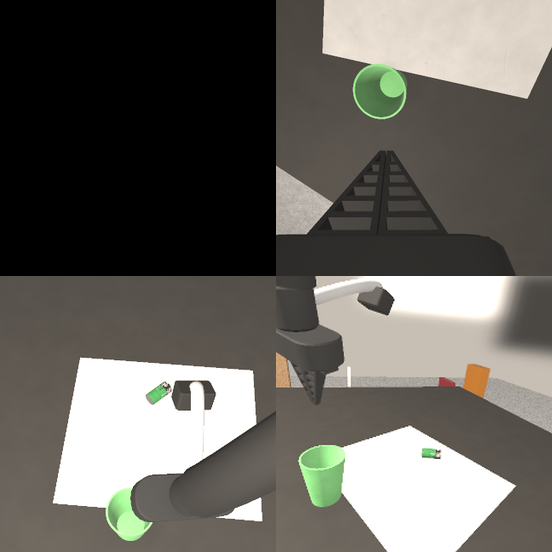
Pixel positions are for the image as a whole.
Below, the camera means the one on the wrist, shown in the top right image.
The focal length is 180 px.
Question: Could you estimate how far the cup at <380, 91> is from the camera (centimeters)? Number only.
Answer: 32

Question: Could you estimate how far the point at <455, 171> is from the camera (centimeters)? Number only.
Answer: 39

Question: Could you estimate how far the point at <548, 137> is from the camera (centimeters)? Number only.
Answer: 34

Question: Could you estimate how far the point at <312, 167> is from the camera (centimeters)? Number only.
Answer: 43

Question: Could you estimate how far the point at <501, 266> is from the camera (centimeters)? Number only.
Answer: 7

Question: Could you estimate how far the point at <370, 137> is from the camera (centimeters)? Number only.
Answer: 38

